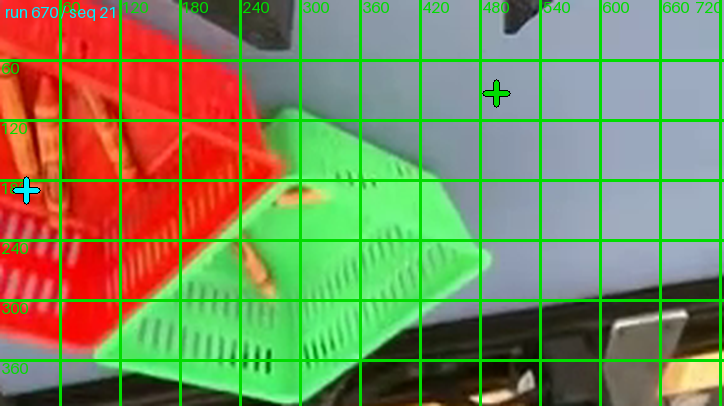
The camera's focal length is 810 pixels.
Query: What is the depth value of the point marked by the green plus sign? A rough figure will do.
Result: 36 centimeters
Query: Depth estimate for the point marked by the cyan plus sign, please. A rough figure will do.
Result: 37 centimeters
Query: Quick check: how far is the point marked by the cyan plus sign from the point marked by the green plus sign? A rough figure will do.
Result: 21 centimeters
